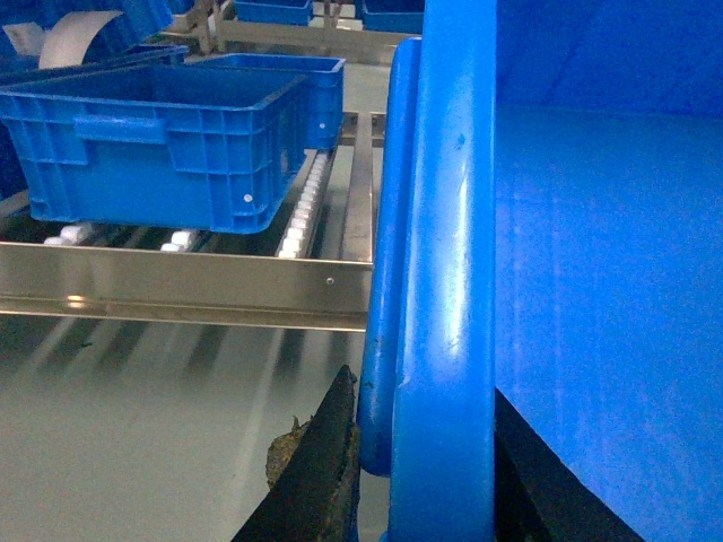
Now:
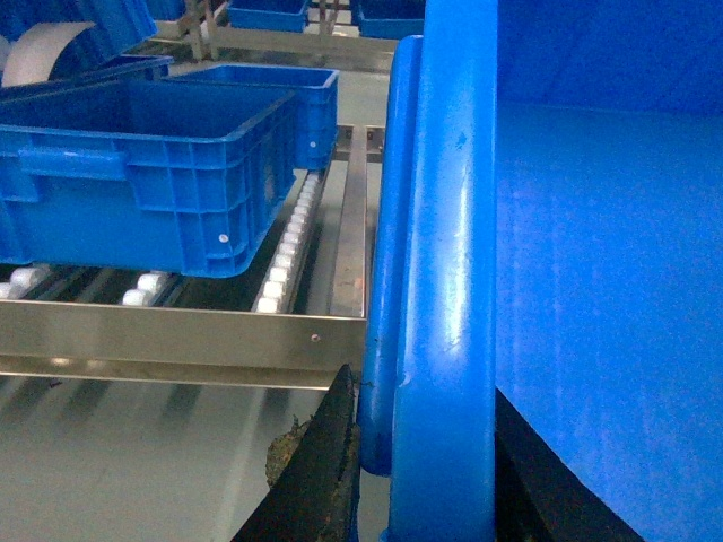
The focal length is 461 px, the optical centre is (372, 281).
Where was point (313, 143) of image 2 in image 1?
[322, 125]
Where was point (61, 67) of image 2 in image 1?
[92, 53]
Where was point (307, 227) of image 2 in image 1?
[318, 198]
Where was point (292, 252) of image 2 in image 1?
[306, 216]
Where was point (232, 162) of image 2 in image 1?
[257, 129]
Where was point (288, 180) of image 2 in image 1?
[300, 157]
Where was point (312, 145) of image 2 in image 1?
[321, 126]
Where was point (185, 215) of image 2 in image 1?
[215, 176]
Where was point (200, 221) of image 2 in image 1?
[228, 182]
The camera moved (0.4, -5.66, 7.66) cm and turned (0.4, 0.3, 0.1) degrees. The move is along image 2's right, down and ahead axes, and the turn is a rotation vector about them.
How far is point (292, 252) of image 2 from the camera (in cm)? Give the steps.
Same point in image 1: (306, 216)
Lens distortion: small
Without the rotation = (306, 216) rotated by (-0.4, -0.3, -0.1) degrees = (303, 219)
Shift in y = 219 - 252 = -33 px
Pixels from centre = 219 - 281 = -62 px
Depth = (focal length * move down - pixels from centre * move ahead) / shift = (461 * (-5.66) - (-62) * 7.66) / (-33) = (-2609.26 - (-474.92)) / (-33) = -2134.34 / (-33) = 64.7 cm
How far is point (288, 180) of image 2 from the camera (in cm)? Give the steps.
Same point in image 1: (300, 157)
Lens distortion: small
Without the rotation = (300, 157) rotated by (-0.4, -0.3, -0.1) degrees = (297, 160)
Shift in y = 160 - 180 = -20 px
Pixels from centre = 160 - 281 = -121 px
Depth = (focal length * move down - pixels from centre * move ahead) / shift = (461 * (-5.66) - (-121) * 7.66) / (-20) = (-2609.26 - (-926.86)) / (-20) = -1682.4 / (-20) = 84.1 cm
